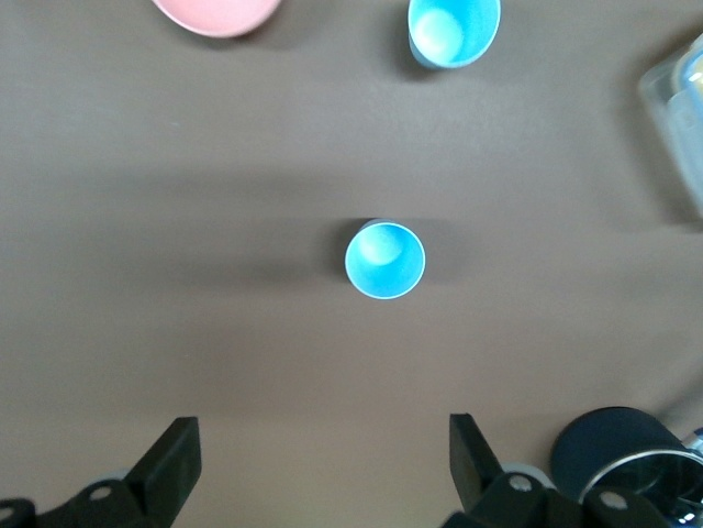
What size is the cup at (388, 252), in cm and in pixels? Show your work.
Physical size ~ 8.4 cm
Edges: (367, 295), (402, 225)
Size in pixels = sqrt((402 - 367)**2 + (295 - 225)**2) = 78 px
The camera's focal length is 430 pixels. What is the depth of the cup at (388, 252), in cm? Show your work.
Distance = focal length * physical size / size in pixels = 430 * 8.4 / 78 = 46.3 cm
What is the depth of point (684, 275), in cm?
48.9
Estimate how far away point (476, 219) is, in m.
0.475
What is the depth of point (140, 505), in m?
0.109
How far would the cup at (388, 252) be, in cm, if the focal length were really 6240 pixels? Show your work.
Distance = focal length * physical size / size in pixels = 6240 * 8.4 / 78 = 672.0 cm
